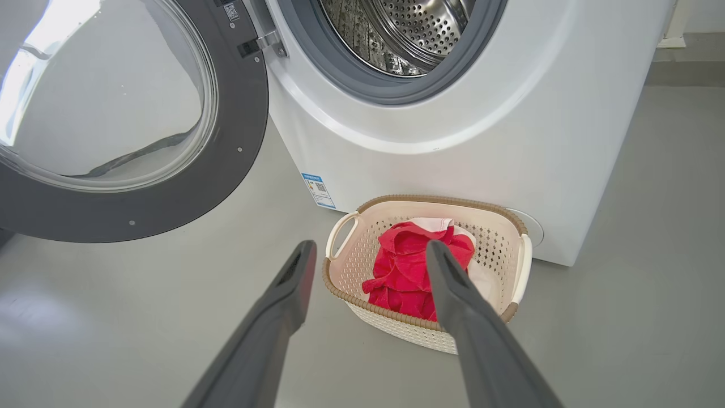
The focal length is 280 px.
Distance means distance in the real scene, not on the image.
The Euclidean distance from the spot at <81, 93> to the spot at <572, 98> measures 60.3 centimeters.
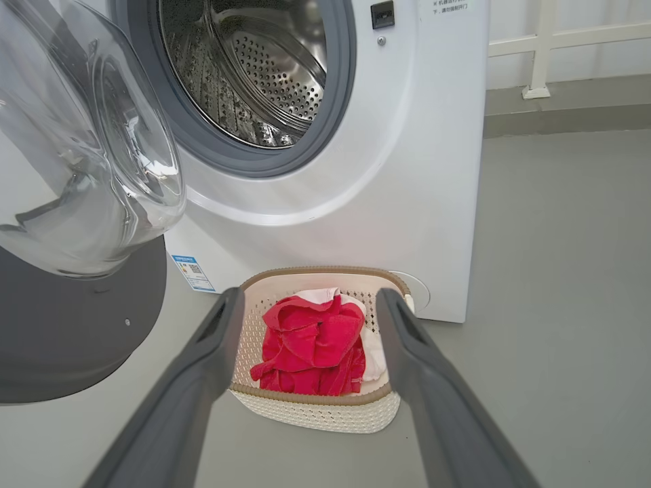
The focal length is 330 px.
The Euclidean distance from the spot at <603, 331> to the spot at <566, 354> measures 7.4 centimeters.
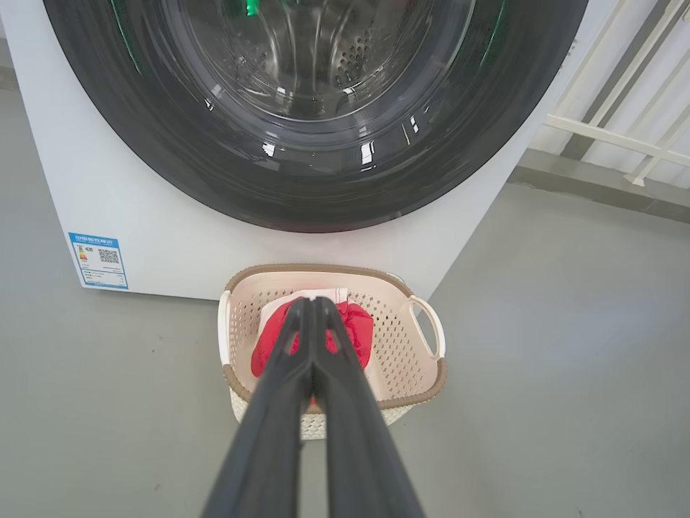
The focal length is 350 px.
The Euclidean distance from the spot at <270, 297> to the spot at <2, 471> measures 36.7 centimeters.
